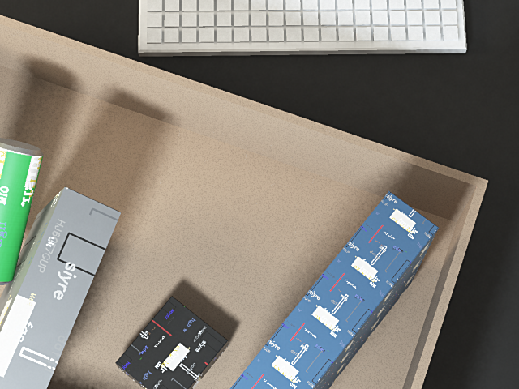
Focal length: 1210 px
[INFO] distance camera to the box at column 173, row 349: 1.2 meters
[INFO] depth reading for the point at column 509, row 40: 1.3 meters
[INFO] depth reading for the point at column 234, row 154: 1.3 meters
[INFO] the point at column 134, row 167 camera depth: 1.3 meters
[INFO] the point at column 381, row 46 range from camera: 1.3 meters
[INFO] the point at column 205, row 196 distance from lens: 1.3 meters
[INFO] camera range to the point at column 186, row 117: 1.3 meters
